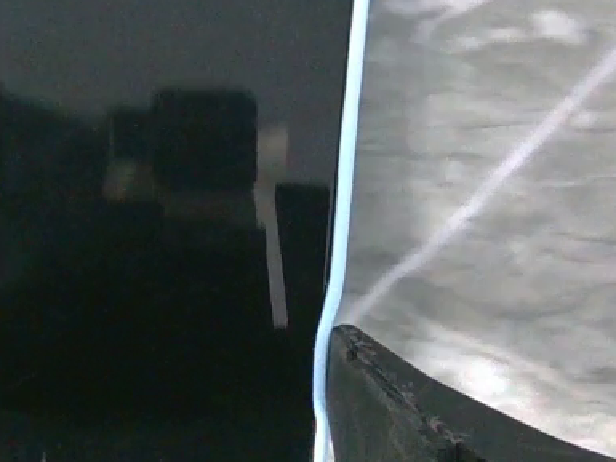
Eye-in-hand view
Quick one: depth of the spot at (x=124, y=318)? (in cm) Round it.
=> 14 cm.
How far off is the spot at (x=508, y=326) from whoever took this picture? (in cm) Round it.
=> 16 cm.
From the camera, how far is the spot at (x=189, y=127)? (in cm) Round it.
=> 13 cm.
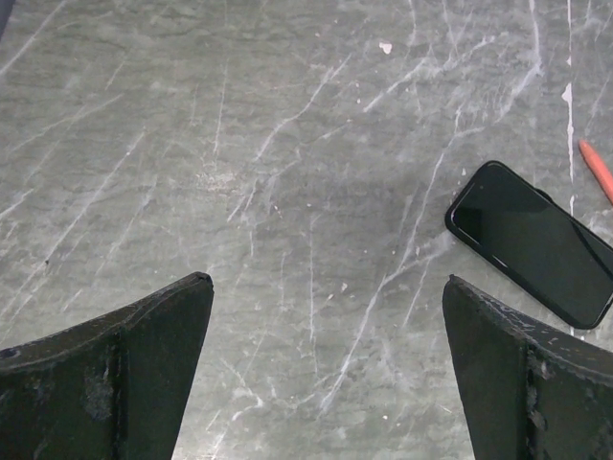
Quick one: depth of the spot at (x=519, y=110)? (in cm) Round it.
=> 36 cm.
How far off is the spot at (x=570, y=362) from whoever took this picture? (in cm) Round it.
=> 7 cm.
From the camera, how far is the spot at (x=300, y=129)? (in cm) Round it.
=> 35 cm.
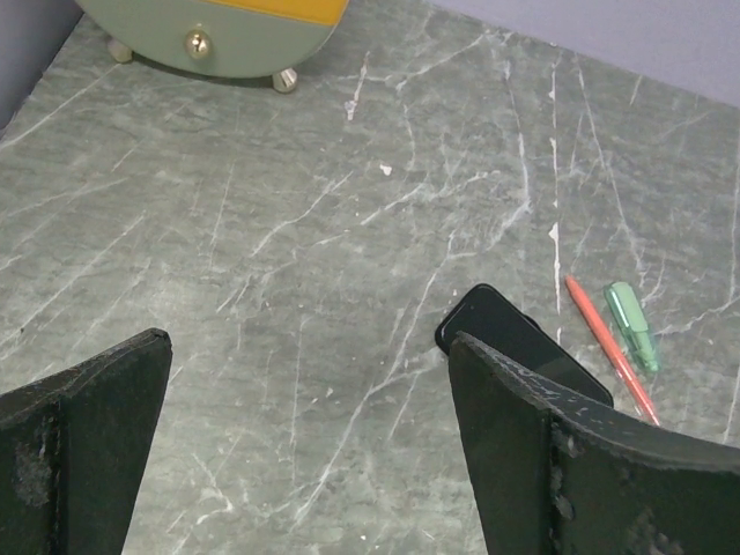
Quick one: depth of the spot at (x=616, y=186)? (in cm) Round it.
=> 56 cm.
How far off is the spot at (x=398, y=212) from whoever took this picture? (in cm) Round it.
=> 47 cm.
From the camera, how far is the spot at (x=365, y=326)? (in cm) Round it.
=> 41 cm.
